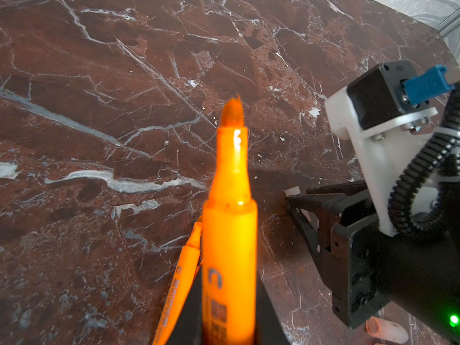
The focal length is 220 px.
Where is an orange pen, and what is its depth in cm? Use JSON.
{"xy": [231, 208], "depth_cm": 5.5}
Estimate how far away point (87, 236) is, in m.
0.163
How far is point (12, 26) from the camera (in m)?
0.204
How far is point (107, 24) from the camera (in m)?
0.242
